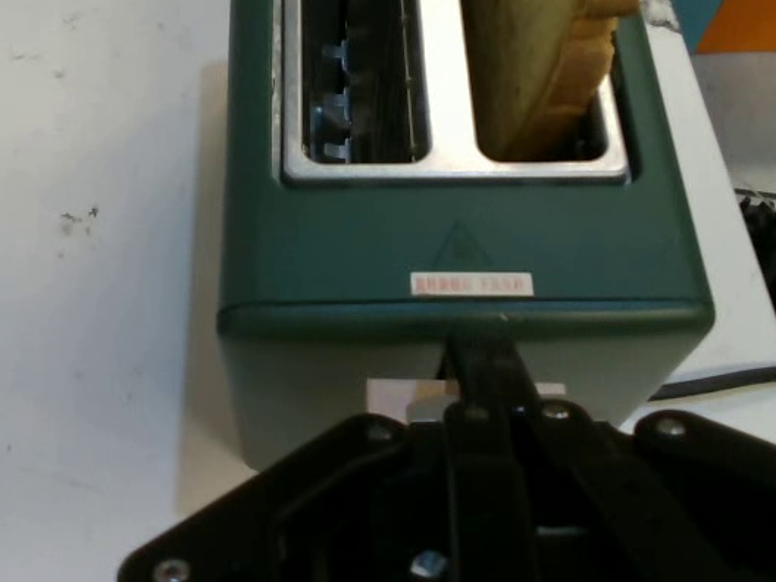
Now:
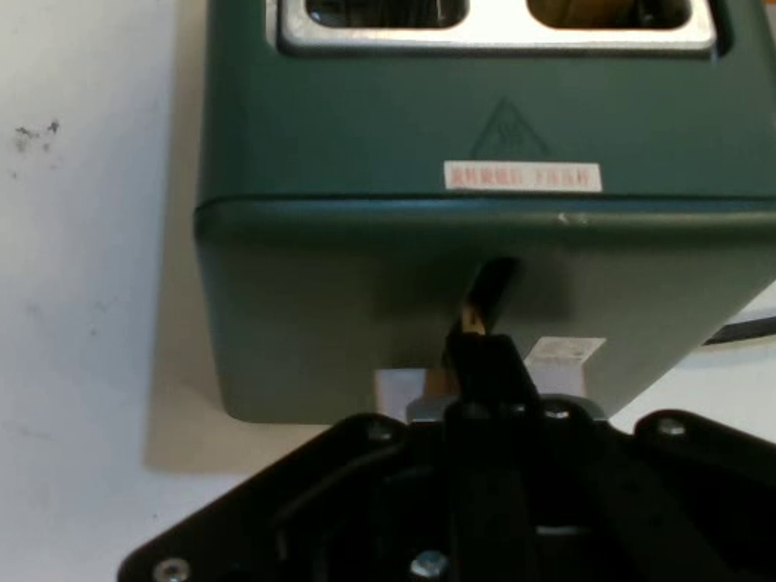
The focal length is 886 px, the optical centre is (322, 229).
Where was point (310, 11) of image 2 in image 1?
[307, 145]
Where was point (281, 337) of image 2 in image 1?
[288, 405]
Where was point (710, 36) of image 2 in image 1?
[623, 165]
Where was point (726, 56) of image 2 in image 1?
[637, 181]
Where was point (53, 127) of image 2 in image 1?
[93, 211]
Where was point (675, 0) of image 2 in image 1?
[598, 134]
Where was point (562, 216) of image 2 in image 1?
[502, 315]
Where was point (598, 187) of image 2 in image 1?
[531, 292]
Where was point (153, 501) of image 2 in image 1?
hidden
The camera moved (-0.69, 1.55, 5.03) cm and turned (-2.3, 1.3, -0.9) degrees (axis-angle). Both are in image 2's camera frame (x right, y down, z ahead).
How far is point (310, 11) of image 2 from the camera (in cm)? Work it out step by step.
Match in image 1: (307, 145)
Lens distortion: small
Corrected for the turn = (307, 145) rotated by (2.3, -1.3, 0.9) degrees = (288, 109)
Parallax in y = 109 − 11 = 98 px
Pixels from centre = 109 − 229 = -120 px
Depth = (focal length × move down − pixels from centre × move ahead) ÷ parallax = (886 × 1.55 − (-120) × 5.03) ÷ 98 = (1373.3 − (-603.6)) ÷ 98 = 1976.9 ÷ 98 = 20.2 cm
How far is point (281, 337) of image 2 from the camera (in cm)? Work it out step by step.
Match in image 1: (288, 405)
Lens distortion: small
Corrected for the turn = (288, 405) rotated by (2.3, -1.3, 0.9) degrees = (266, 368)
Parallax in y = 368 − 337 = 31 px
Pixels from centre = 368 − 229 = 139 px
Depth = (focal length × move down − pixels from centre × move ahead) ÷ parallax = (886 × 1.55 − 139 × 5.03) ÷ 31 = (1373.3 − 699.17) ÷ 31 = 674.13 ÷ 31 = 21.7 cm
